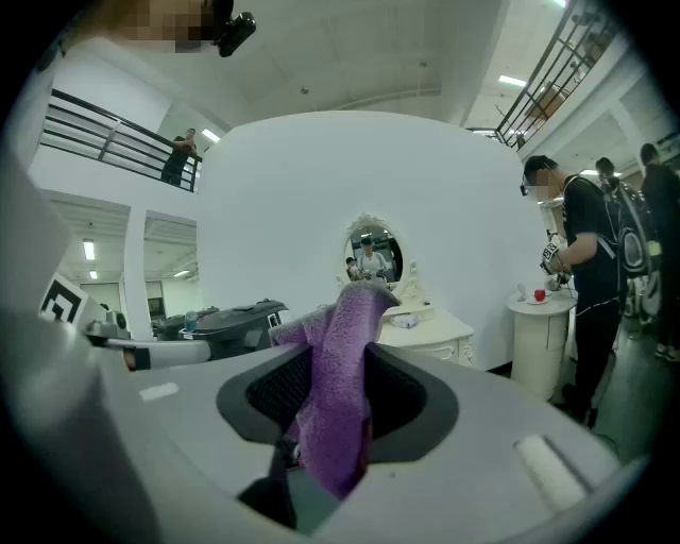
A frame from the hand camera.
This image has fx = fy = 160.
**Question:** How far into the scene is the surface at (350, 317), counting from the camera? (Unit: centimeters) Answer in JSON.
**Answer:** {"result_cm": 10.4}

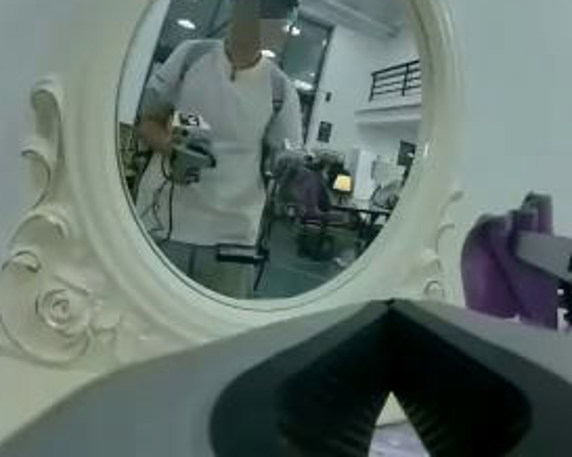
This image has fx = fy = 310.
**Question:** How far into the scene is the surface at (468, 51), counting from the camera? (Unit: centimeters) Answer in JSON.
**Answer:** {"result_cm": 42.6}

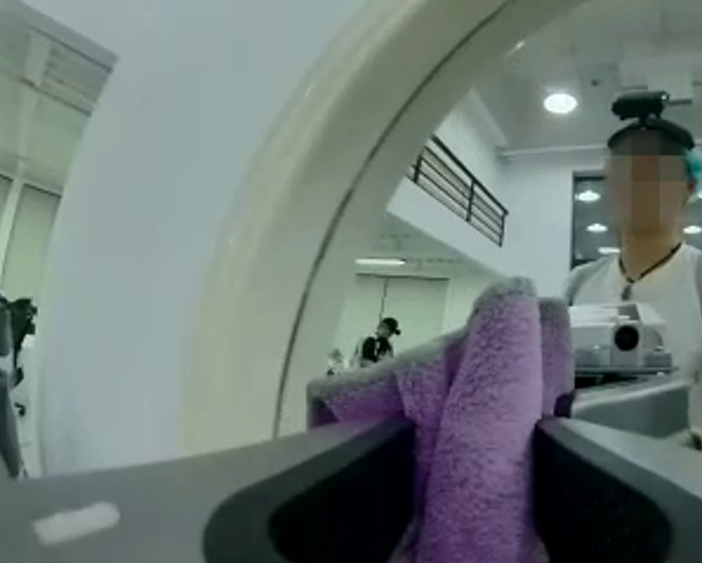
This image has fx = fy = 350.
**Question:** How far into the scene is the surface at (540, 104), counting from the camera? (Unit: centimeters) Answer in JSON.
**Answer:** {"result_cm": 443.4}

